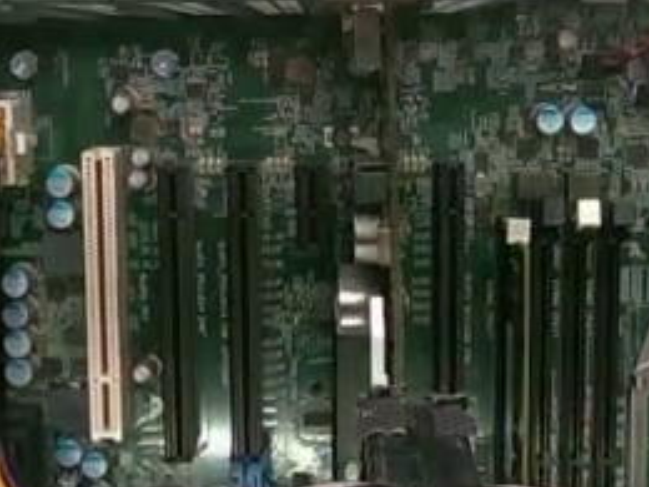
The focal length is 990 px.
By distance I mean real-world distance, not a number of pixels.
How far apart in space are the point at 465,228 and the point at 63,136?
0.406 feet

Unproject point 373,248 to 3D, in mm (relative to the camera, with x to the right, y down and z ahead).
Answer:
(12, 1, 243)

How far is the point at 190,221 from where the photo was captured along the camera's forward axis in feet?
0.969

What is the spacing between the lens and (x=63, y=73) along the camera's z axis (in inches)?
11.46

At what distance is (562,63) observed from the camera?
0.289 m

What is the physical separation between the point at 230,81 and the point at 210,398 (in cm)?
9.7

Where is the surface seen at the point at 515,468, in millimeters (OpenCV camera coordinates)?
(59, 68, 310)

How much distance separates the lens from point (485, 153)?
0.966ft

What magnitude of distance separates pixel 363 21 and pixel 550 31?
9.0 cm

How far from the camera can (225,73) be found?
291mm

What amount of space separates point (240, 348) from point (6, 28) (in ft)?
0.389

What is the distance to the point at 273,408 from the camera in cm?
31.0

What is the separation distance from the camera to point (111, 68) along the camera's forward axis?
291 millimetres

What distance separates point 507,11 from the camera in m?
0.286

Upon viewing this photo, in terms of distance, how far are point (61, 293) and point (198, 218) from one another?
47mm

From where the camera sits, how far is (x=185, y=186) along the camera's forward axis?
0.291 m

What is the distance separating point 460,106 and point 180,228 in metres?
0.091

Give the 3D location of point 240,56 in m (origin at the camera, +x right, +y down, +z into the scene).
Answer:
(-0.025, -0.056, 0.290)
